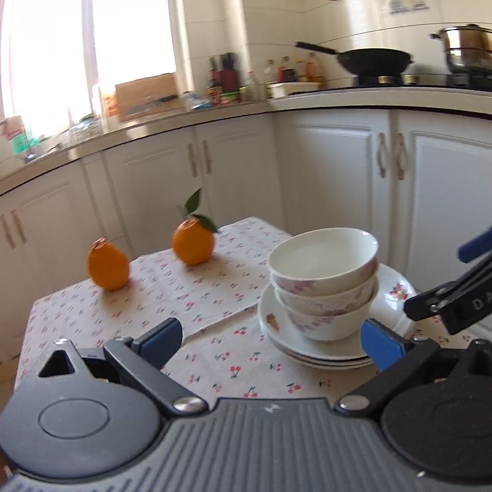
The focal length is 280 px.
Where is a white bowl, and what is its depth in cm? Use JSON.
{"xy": [334, 304], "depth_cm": 23.7}
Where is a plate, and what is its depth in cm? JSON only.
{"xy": [395, 289], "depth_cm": 32.0}
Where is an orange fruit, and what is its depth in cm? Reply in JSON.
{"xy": [107, 263], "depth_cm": 42.5}
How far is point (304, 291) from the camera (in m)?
0.236
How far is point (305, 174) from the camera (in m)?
1.166
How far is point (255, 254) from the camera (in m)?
0.519
